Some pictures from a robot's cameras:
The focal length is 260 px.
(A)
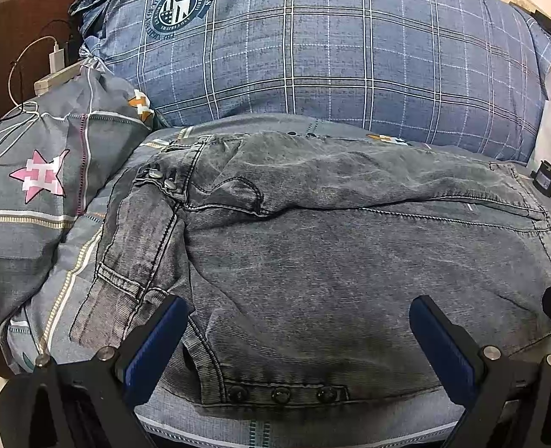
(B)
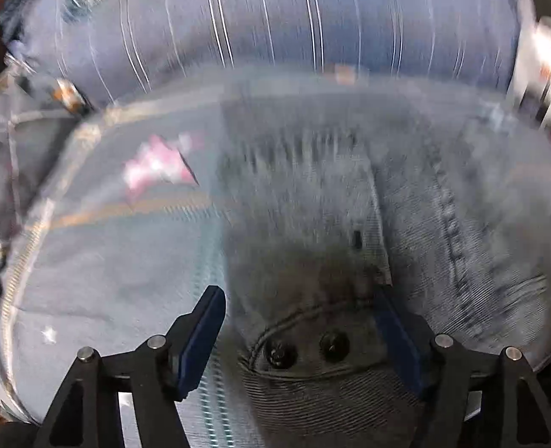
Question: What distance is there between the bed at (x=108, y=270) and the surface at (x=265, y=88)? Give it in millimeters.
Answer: 280

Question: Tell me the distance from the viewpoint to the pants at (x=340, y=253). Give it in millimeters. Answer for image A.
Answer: 239

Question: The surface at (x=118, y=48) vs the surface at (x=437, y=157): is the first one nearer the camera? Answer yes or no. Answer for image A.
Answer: no

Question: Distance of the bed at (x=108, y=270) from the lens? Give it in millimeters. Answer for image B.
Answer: 172

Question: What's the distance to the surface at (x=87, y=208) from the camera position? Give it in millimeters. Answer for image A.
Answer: 308

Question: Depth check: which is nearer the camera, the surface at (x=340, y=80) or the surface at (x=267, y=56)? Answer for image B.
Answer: surface at (x=340, y=80)

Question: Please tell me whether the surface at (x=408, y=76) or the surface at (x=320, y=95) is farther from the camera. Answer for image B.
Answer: surface at (x=408, y=76)

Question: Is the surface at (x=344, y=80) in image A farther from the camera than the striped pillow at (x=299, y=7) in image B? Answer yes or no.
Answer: yes

